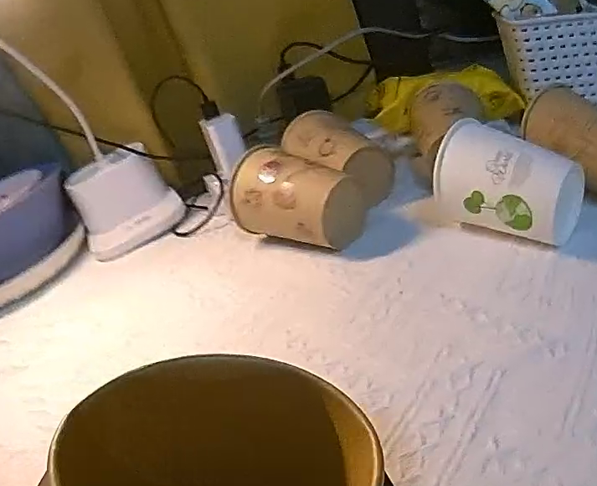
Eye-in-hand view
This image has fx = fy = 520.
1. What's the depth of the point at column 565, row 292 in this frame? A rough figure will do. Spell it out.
two hundred sixty-four millimetres
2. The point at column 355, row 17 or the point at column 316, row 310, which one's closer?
the point at column 316, row 310
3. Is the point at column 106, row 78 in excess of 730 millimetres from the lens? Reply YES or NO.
NO
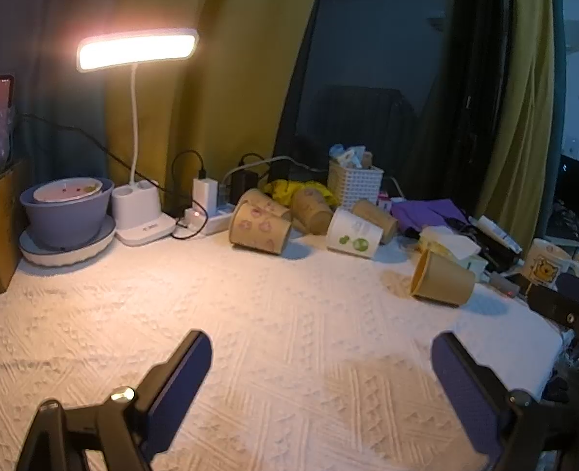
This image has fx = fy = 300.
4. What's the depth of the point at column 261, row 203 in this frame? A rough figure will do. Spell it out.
five hundred fourteen millimetres
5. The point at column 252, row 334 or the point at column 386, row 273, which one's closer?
the point at column 252, row 334
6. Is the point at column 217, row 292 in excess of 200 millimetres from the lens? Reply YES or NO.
YES
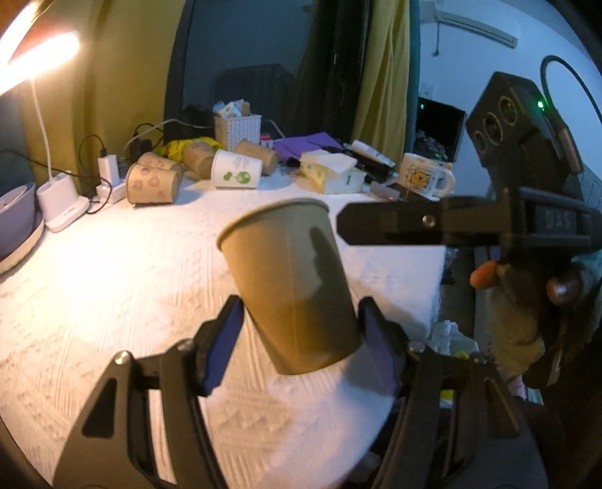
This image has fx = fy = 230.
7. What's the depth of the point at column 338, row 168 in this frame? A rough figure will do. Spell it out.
three hundred ninety-one millimetres
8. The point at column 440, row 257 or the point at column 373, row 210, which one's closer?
the point at column 373, row 210
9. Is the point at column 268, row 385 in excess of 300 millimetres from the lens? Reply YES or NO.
NO
